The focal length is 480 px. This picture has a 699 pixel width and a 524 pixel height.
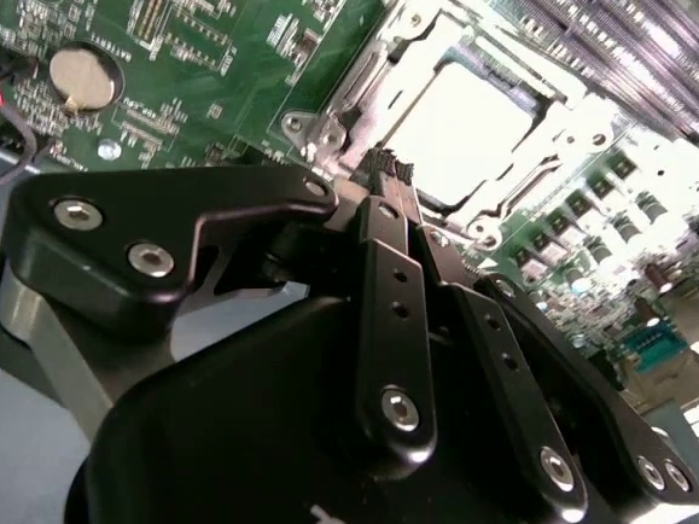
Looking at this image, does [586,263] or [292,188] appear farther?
[586,263]

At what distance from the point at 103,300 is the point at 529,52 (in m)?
0.144

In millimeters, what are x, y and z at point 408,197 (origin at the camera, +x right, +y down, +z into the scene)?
(18, -20, 148)

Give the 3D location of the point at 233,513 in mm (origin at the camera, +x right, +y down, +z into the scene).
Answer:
(-13, 28, 53)

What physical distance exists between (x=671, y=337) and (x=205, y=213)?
9.24 inches

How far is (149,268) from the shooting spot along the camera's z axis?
0.072m

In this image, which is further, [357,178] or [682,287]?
[682,287]

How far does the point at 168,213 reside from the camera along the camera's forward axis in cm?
8.3

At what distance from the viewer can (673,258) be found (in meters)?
0.209

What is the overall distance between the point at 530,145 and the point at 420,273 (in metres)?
0.090

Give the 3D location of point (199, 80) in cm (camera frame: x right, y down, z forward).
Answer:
(-5.0, -6.1, 15.8)

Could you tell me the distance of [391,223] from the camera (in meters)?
0.120

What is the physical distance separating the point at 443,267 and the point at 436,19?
7.7cm

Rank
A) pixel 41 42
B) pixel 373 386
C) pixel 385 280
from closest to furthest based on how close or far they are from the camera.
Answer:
pixel 373 386 → pixel 385 280 → pixel 41 42

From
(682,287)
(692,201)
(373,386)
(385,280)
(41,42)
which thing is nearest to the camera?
(373,386)

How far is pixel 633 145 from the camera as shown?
0.174 m

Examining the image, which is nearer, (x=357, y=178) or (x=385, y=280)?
(x=385, y=280)

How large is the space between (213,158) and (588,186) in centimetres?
14.4

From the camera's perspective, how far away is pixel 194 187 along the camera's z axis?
93mm

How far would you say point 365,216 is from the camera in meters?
0.117

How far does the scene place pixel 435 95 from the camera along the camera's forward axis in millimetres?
154

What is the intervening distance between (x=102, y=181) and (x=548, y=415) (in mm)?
87

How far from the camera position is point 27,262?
0.069 metres
